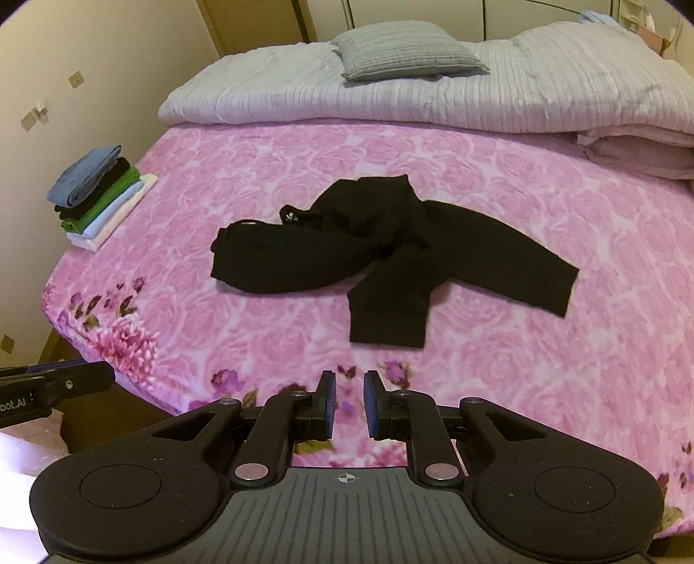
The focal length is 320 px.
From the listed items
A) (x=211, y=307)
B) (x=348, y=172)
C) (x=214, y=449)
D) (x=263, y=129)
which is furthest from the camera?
(x=263, y=129)

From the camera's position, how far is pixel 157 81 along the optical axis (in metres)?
1.596

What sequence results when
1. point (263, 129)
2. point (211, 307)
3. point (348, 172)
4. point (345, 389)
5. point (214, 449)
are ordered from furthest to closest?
point (263, 129) > point (348, 172) > point (211, 307) > point (345, 389) > point (214, 449)

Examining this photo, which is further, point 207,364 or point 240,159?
point 240,159

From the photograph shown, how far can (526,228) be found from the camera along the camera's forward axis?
54.3cm

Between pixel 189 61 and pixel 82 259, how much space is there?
1.967m

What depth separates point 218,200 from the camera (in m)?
0.757

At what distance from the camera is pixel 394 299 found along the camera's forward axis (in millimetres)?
468

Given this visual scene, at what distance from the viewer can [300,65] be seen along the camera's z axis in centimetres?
88.6

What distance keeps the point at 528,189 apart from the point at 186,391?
0.769 m

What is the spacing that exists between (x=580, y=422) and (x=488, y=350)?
187 millimetres

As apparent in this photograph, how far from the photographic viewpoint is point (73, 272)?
2.422ft

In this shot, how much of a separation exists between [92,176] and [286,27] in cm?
186.4

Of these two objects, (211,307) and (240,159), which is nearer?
(211,307)

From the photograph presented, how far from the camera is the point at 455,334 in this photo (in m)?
0.446

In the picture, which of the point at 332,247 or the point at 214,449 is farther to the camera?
the point at 332,247

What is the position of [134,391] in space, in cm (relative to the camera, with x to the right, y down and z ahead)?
(-43.2, 17.9, 56.5)

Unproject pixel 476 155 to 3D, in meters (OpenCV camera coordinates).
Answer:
(0.312, -0.347, 0.665)

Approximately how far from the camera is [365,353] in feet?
1.498

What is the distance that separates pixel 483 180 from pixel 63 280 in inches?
46.43

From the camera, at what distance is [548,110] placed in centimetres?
56.9

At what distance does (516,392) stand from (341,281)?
0.314m

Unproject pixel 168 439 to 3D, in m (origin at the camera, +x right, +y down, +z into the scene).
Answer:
(-0.040, 0.031, 0.063)
